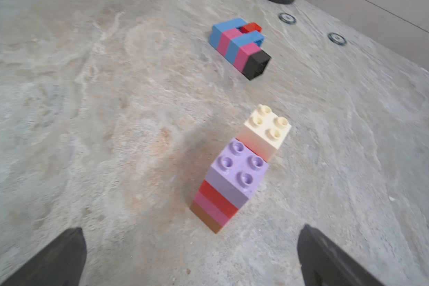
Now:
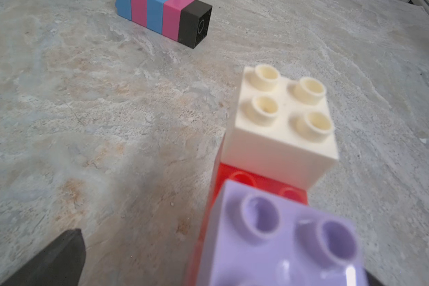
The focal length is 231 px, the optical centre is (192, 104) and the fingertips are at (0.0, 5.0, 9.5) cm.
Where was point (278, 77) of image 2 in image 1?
[269, 113]
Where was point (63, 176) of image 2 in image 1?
[162, 125]
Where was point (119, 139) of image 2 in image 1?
[191, 118]
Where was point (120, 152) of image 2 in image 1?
[190, 124]
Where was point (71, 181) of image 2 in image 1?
[165, 128]
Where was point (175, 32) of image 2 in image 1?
[241, 66]
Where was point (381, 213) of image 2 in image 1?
[327, 217]
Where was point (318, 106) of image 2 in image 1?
[281, 129]
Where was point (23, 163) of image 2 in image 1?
[146, 112]
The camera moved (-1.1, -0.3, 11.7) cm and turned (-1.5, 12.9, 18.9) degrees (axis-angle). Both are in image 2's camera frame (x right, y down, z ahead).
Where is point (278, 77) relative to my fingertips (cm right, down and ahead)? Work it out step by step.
Match in image 1: (269, 113)
Lens distortion: small
With the camera's turn undone = (269, 113) rotated by (1.5, -12.9, -18.9) degrees = (213, 91)
Parallax in x = 213 - 278 = -65 px
Pixels from centre = 213 - 192 = 21 px
Depth = (focal length × move right - pixels from centre × move ahead) / parallax = (231 × (-1.1) - 21 × 11.7) / (-65) = (-254.1 - 245.7) / (-65) = -499.8 / (-65) = 7.7 cm
Right of the camera = (x - centre x) × depth / focal length = (278 - 192) × 7.7 / 231 = 2.9 cm
Down from the camera = (y - centre y) × depth / focal length = (77 - 104) × 7.7 / 231 = -0.9 cm
Offset = (right, down, depth) - fingertips = (2.9, -0.9, 7.7) - (0.0, 5.0, 9.5) = (2.9, -5.9, -1.8) cm
Between the fingers? no
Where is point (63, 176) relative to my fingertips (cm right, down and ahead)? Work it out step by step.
Match in image 1: (162, 125)
Lens distortion: small
With the camera's turn undone = (162, 125) rotated by (1.5, -12.9, -18.9) degrees = (116, 138)
Parallax in x = 116 - 63 = 53 px
Pixels from centre = 116 - 192 = -76 px
Depth = (focal length × move right - pixels from centre × move ahead) / parallax = (231 × (-1.1) - (-76) × 11.7) / 53 = (-254.1 - (-889.2)) / 53 = 635.1 / 53 = 12.0 cm
Right of the camera ≈ -6.6 cm
Down from the camera ≈ 3.5 cm
Offset = (right, down, depth) - fingertips = (-6.6, 3.5, 12.0) - (0.0, 5.0, 9.5) = (-6.6, -1.5, 2.5) cm
Between the fingers? no
